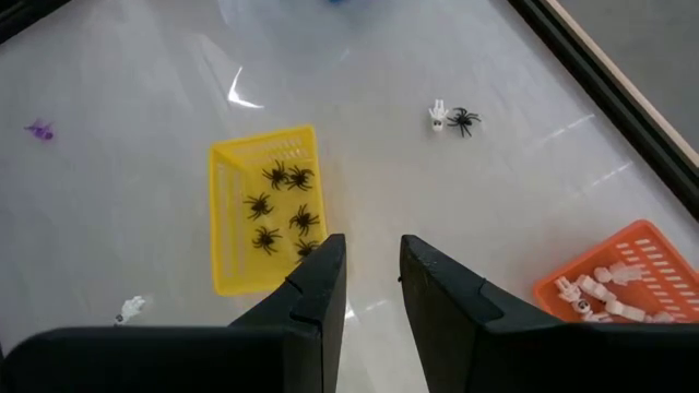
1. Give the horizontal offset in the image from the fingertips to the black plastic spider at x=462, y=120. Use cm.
right: 11.2
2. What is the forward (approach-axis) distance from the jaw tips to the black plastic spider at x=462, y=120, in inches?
11.3
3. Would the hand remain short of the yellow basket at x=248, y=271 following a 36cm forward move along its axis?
no
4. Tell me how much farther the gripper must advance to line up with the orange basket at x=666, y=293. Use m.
0.158
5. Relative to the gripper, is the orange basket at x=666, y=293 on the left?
no
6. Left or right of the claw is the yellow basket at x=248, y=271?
left
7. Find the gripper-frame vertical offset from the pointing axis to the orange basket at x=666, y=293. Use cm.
down: 13.0
